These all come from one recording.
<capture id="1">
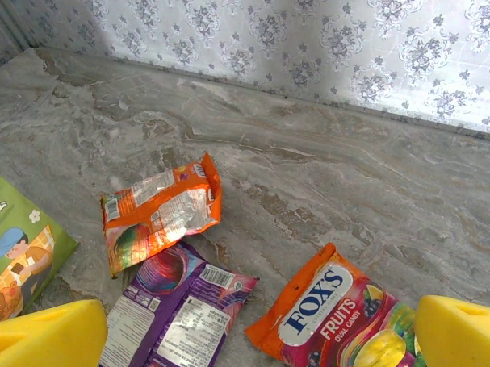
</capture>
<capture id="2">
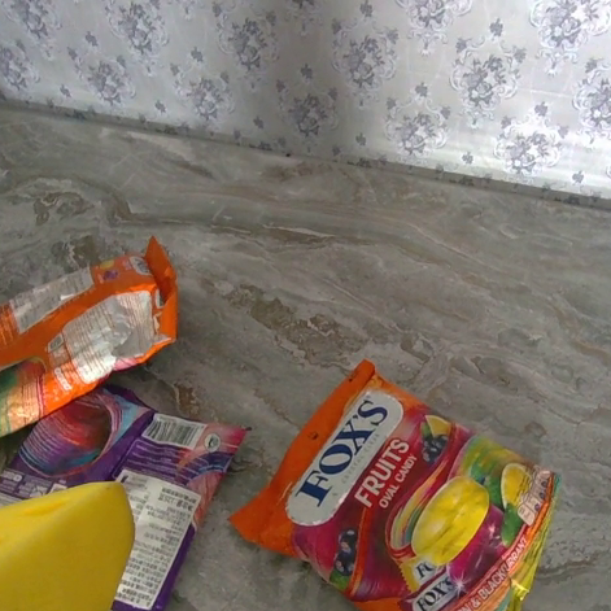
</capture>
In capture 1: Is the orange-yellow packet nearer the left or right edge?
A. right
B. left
A. right
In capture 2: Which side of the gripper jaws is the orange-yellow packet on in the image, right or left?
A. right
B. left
A. right
